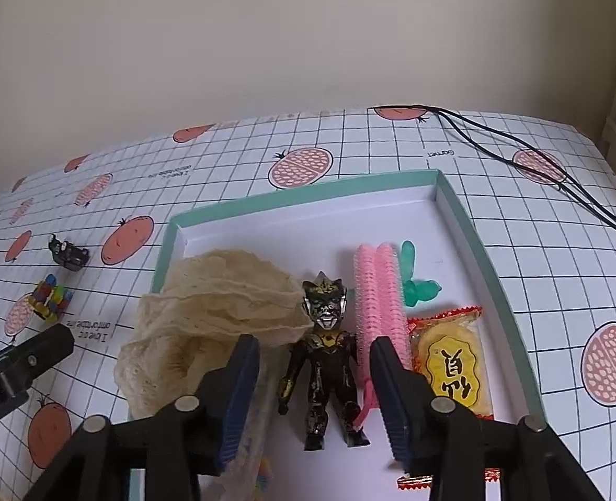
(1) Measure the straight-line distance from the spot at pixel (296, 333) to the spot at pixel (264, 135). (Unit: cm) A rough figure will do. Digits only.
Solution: 29
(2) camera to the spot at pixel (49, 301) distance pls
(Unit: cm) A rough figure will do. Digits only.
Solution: 24
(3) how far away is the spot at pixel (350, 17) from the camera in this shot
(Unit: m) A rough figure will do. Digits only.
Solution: 0.32
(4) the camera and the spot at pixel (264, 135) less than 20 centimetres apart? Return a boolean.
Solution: false
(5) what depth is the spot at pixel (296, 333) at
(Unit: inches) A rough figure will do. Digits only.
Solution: 6
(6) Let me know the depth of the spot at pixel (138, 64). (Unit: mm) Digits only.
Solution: 394
